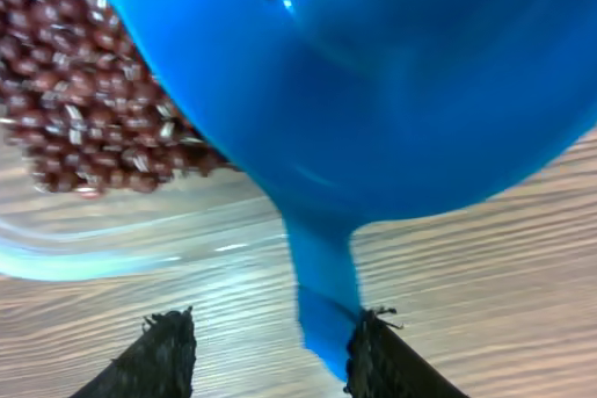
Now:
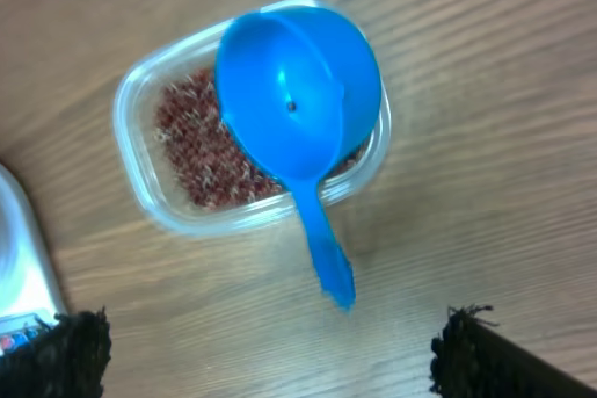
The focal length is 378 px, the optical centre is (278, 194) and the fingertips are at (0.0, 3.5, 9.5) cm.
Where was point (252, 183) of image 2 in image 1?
[175, 151]
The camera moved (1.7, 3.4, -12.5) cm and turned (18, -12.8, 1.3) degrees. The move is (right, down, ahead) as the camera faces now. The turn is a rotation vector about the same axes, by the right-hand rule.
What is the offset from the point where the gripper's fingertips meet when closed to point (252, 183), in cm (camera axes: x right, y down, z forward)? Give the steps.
Same point in image 1: (175, 151)
Lens distortion: small
With the camera's turn undone = (175, 151) rotated by (-18, 12.8, -1.3) degrees = (262, 272)
Disparity in y = 272 − 183 = 89 px
Pixels from centre = 272 − 194 = 78 px
Depth = (focal length × move down − pixels from centre × move ahead) / disparity = (378 × 3.4 − 78 × (-12.5)) / 89 = (1285.2 − (-975)) / 89 = 2260.2 / 89 = 25.4 cm
Right of the camera = (x − centre x) × depth / focal length = (252 − 278) × 25.4 / 378 = -1.7 cm
Down from the camera = (y − centre y) × depth / focal length = (183 − 194) × 25.4 / 378 = -0.7 cm
Offset = (right, down, depth) − fingertips = (-1.7, -0.7, 25.4) − (0.0, 3.5, 9.5) = (-1.7, -4.2, 15.9) cm
Between the fingers? no
